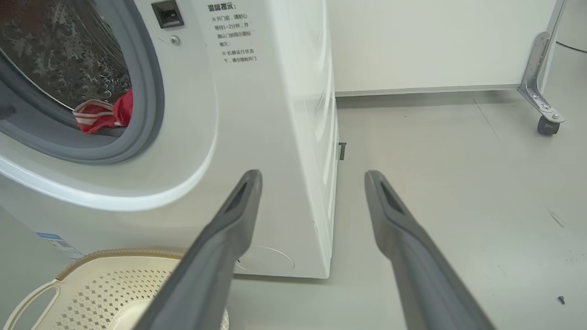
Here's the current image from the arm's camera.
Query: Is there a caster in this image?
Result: Yes
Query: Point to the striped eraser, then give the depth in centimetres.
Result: I can't spot any striped eraser.
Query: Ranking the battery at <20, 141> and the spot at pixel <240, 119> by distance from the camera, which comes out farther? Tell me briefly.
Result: I don't see a battery.
